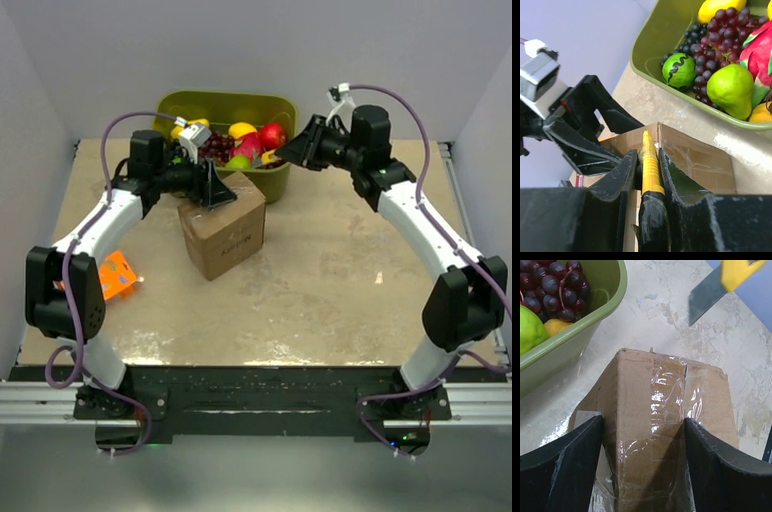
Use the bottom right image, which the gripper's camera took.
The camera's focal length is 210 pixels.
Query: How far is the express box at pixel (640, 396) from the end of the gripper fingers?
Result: ~0.026 meters
